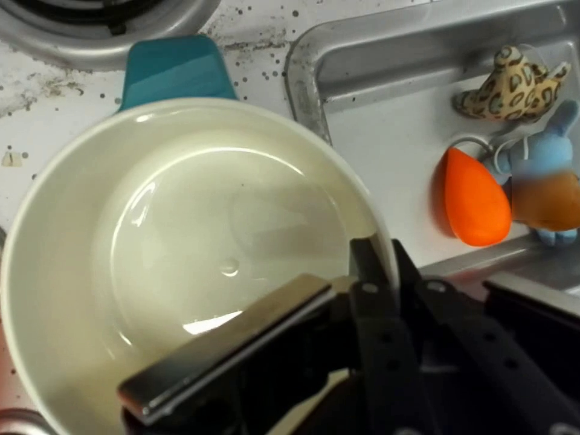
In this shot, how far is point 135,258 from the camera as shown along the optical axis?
0.570 feet

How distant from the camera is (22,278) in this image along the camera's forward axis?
145mm

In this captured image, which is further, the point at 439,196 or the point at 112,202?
the point at 439,196

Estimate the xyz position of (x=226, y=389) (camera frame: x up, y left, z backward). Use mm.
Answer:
(-36, 13, -92)

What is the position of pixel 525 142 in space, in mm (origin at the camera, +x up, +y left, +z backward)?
(51, -160, -294)

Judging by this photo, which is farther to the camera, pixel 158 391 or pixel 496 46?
pixel 496 46

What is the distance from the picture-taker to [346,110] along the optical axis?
0.302m

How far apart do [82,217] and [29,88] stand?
9.1 centimetres

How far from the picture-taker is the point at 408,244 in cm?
30.7

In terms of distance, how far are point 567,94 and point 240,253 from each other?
0.945ft

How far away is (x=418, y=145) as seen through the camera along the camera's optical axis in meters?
0.310

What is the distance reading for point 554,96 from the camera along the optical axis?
11.44 inches

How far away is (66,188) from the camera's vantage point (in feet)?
0.489

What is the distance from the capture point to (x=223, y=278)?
17.7 centimetres

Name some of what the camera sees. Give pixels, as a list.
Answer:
- teal handle (177, 69)

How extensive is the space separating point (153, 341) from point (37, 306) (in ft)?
0.142

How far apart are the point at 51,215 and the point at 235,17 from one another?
138 millimetres

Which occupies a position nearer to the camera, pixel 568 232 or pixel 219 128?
pixel 219 128
